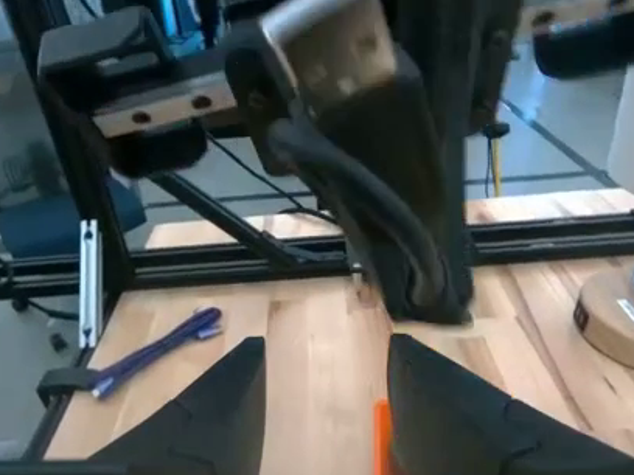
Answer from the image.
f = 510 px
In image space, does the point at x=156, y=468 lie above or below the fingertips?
In the image, the point at x=156, y=468 is below the fingertips.

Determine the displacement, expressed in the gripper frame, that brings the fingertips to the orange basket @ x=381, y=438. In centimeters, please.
Move the gripper 6.1 centimetres to the right, 19.1 centimetres down and 20.8 centimetres forward.

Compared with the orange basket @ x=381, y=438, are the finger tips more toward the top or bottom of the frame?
The finger tips are nearer the top of the frame than the orange basket @ x=381, y=438.

